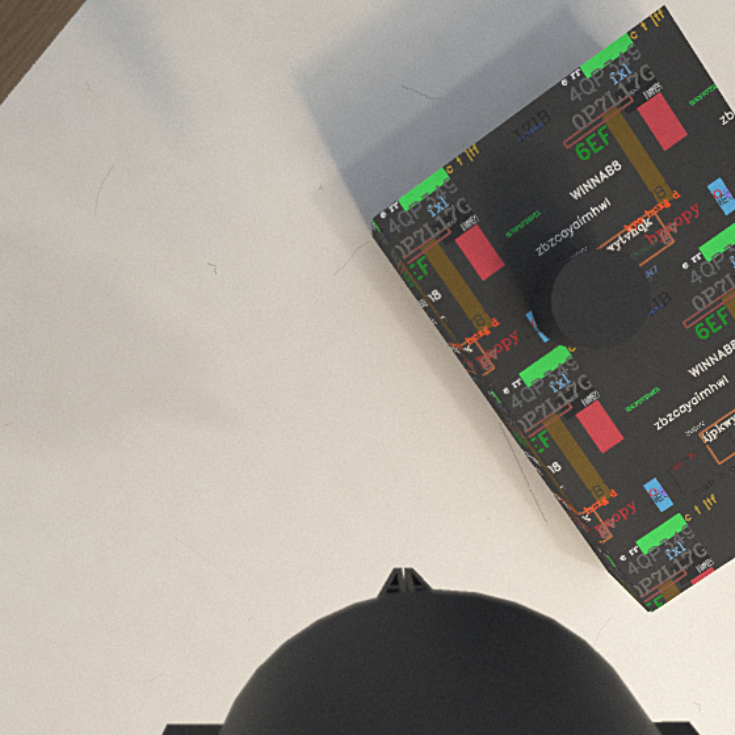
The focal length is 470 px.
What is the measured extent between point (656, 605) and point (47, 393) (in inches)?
11.14

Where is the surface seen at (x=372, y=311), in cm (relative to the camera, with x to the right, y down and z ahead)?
(0.2, -2.6, 21.7)

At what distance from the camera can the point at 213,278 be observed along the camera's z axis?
0.708 ft

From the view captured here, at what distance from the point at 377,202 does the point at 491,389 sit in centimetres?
9.8

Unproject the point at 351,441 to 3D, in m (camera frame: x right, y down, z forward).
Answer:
(-0.008, 0.035, 0.221)

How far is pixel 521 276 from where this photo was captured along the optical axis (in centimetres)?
18.2

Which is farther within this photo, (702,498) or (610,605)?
(610,605)

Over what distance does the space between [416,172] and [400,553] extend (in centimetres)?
17.8

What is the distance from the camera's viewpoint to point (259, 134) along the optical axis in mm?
211

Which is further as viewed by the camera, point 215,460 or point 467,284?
point 215,460

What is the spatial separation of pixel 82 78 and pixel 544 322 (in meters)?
0.226

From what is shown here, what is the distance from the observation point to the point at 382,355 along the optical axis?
0.218m

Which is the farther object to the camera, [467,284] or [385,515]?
[385,515]

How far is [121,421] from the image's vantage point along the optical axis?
22.1 centimetres

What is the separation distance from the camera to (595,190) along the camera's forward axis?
0.180 meters

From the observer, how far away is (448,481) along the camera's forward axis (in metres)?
0.222

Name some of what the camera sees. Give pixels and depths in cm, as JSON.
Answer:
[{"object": "book", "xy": [645, 397], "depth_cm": 18.6}]

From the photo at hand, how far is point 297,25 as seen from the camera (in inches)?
8.17
